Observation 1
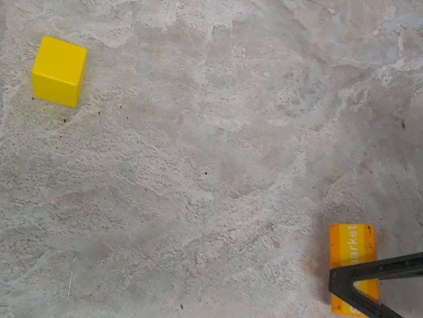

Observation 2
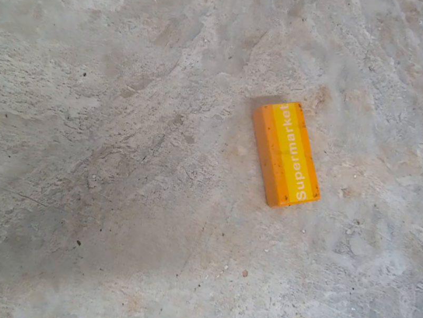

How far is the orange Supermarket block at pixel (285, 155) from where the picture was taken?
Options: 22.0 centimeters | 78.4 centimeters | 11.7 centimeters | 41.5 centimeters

22.0 centimeters

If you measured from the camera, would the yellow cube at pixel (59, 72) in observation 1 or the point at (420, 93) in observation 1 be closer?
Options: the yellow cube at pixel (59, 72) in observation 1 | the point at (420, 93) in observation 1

the yellow cube at pixel (59, 72) in observation 1

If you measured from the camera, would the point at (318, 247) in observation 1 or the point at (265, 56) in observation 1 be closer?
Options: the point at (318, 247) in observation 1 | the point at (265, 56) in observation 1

the point at (318, 247) in observation 1

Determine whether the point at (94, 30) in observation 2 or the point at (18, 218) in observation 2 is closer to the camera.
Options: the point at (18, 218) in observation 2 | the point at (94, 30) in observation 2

the point at (18, 218) in observation 2

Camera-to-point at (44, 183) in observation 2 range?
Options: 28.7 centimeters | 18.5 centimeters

18.5 centimeters

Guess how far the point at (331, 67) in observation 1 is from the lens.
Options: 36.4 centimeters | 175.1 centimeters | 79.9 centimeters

36.4 centimeters

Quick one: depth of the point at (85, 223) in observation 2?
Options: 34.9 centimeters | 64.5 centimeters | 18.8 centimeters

18.8 centimeters

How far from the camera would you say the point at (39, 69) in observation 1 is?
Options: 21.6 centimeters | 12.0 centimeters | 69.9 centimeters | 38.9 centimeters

21.6 centimeters

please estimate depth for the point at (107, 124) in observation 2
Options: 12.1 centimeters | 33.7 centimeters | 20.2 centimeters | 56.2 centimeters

20.2 centimeters

